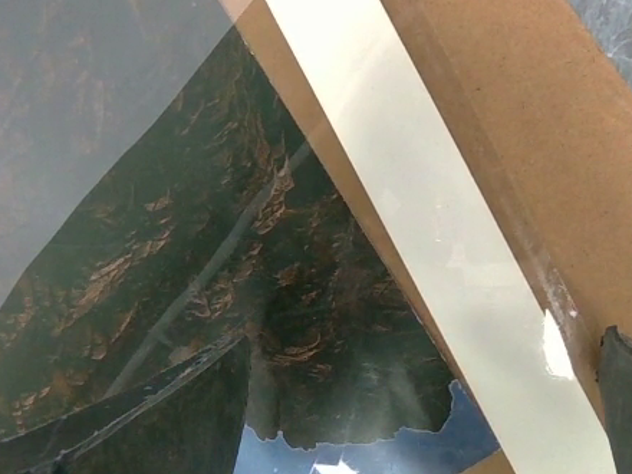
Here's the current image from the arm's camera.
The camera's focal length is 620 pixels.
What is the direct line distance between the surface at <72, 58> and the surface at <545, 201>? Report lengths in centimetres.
~13.1 cm
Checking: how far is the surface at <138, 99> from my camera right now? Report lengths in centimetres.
I'd estimate 17.8 cm.
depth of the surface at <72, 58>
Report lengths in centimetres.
It's roughly 18.4 cm from the lens.
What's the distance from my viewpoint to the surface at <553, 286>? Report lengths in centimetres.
The surface at <553, 286> sits about 14.4 cm away.
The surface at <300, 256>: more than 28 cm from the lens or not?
no
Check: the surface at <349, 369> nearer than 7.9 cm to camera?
no
